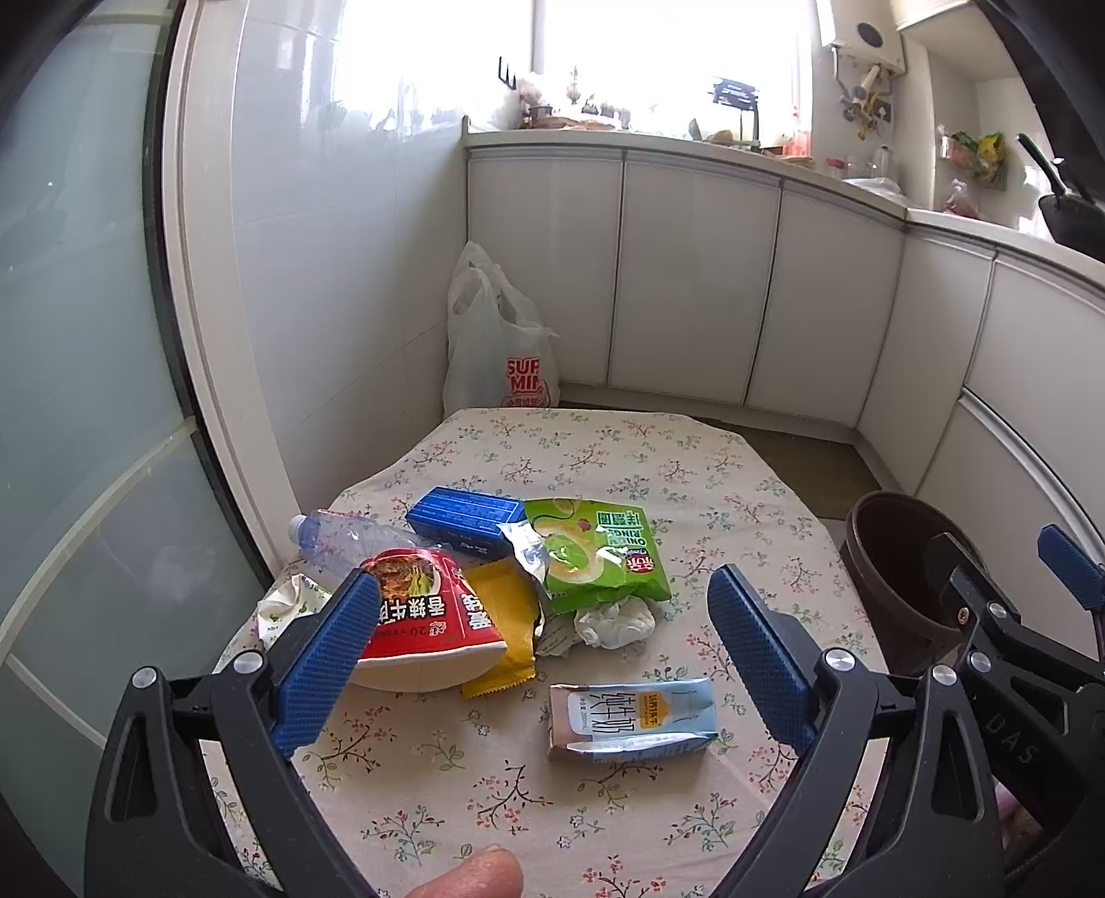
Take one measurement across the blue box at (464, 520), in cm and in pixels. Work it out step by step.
Actual size: about 6.0 cm
Opposite edges: (459, 551), (470, 491)
Apparent size = sqrt((470 - 459)^2 + (551 - 491)^2) = 61 px
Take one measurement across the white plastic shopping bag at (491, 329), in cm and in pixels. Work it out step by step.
Actual size: about 24.6 cm
Opposite edges: (447, 330), (551, 329)
Apparent size = sqrt((551 - 447)^2 + (330 - 329)^2) = 104 px
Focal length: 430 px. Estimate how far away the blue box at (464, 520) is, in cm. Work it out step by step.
Depth = focal length * actual size / apparent size = 430 * 6.0 / 61 = 42.3 cm
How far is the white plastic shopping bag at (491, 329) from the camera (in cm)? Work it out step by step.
Depth = focal length * actual size / apparent size = 430 * 24.6 / 104 = 101.7 cm
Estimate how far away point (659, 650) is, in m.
0.33
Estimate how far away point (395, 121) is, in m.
0.58
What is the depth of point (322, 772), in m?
0.21
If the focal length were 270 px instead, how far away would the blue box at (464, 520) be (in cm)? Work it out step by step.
Depth = focal length * actual size / apparent size = 270 * 6.0 / 61 = 26.6 cm
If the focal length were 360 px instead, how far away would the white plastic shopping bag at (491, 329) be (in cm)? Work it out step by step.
Depth = focal length * actual size / apparent size = 360 * 24.6 / 104 = 85.2 cm
